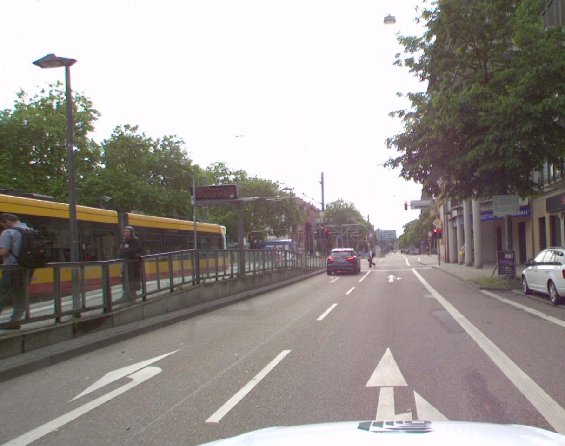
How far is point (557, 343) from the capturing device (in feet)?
19.9

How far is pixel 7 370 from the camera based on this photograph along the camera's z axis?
246 inches

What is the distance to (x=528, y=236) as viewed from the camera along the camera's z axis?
88.7 ft

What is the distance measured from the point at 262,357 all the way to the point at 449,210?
3423cm

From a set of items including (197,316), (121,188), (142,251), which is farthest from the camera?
(121,188)

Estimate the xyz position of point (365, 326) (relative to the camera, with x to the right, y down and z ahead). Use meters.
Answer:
(1.67, 2.01, 8.66)

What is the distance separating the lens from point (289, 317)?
34.4 feet

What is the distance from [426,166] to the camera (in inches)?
652

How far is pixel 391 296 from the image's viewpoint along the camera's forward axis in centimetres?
1420

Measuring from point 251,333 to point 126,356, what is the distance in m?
2.16

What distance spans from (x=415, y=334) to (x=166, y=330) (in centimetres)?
488

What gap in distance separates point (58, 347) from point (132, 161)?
176 ft

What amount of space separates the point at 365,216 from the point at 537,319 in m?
69.6

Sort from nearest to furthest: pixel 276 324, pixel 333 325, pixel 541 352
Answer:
1. pixel 541 352
2. pixel 333 325
3. pixel 276 324

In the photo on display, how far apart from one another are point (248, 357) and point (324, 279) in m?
17.3

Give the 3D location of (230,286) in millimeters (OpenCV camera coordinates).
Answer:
(-1476, 2021, 14963)

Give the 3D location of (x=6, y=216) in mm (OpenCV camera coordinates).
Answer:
(-3828, -51, 7702)

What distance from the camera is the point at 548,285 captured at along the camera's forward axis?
35.1 feet

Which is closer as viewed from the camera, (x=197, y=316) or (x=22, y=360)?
(x=22, y=360)

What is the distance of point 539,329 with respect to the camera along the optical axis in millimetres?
7144

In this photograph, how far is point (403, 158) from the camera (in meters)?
18.0

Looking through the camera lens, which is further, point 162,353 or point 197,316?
point 197,316

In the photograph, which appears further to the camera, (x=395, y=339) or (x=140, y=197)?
(x=140, y=197)
